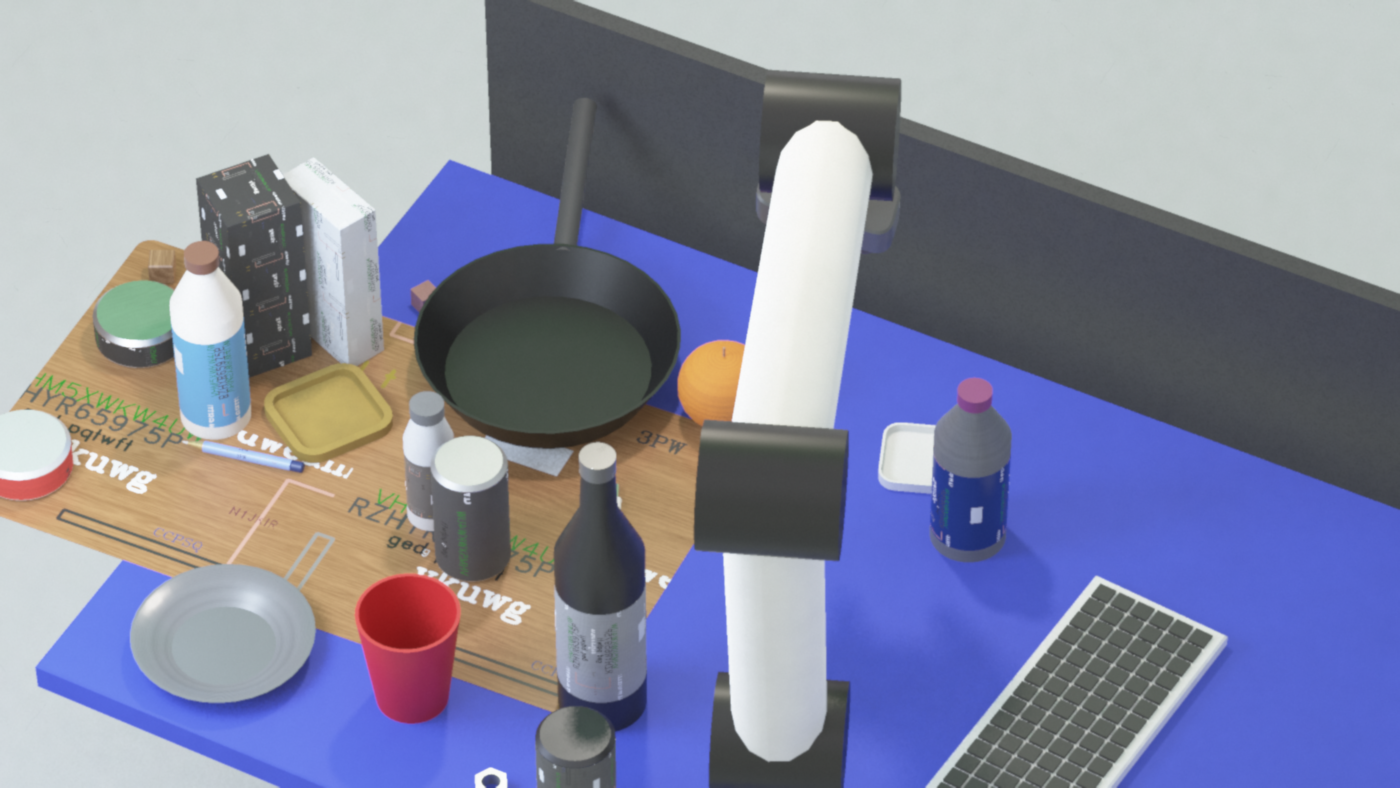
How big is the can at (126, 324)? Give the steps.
Physical size ≈ 6.9 cm
Opposite edges: (93, 324), (170, 324)
Size in the image = 170 − 93 = 77 px
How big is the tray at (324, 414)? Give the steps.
Physical size ≈ 10.0 cm
Opposite edges: (278, 433), (378, 392)
Size in the image = √((378 − 278)² + (433 − 392)²) = 108 px
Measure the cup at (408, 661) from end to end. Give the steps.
Physical size ≈ 12.7 cm
Opposite edges: (408, 574), (408, 723)
Size in the image = 723 − 574 = 149 px
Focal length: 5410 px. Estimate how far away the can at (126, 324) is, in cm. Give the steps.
Distance = focal length × physical size / size in the image = 5410 × 6.9 / 77 = 484.8 cm
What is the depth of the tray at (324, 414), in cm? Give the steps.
Distance = focal length × physical size / size in the image = 5410 × 10.0 / 108 = 500.9 cm
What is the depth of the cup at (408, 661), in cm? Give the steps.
Distance = focal length × physical size / size in the image = 5410 × 12.7 / 149 = 461.1 cm
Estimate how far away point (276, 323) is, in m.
4.840
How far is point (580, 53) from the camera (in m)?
5.031
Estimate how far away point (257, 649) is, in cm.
464.0
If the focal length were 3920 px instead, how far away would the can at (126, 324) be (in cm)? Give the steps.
Distance = focal length × physical size / size in the image = 3920 × 6.9 / 77 = 351.3 cm
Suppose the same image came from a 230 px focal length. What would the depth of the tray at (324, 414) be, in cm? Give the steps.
Distance = focal length × physical size / size in the image = 230 × 10.0 / 108 = 21.3 cm
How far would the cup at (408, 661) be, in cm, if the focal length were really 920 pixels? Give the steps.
Distance = focal length × physical size / size in the image = 920 × 12.7 / 149 = 78.4 cm
